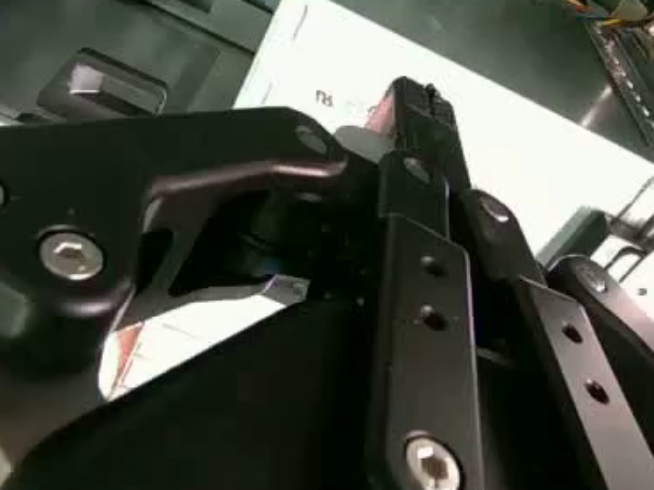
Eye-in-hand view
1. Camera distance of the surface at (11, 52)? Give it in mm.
286 mm.
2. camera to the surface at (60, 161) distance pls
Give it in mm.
Roughly 84 mm.
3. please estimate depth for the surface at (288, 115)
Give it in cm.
The depth is 11.7 cm.
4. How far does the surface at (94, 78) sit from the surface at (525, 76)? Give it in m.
0.138 m
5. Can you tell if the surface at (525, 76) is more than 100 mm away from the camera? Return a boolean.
true
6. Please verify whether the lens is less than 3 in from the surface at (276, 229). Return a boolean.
false
